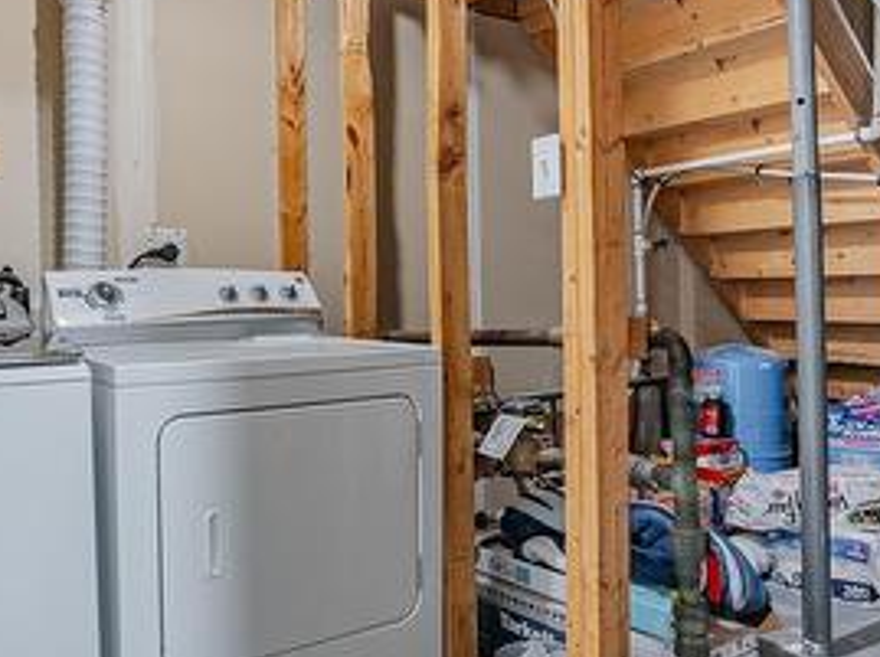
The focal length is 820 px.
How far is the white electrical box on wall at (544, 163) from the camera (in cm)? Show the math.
Opposite edges: (545, 134), (546, 200)
Actual span ≈ 13.4 cm
Span in pixels = √((546 − 545)² + (200 − 134)²) = 66 px
Distance = focal length × actual span ÷ span in pixels = 820 × 13.4 ÷ 66 = 166.5 cm
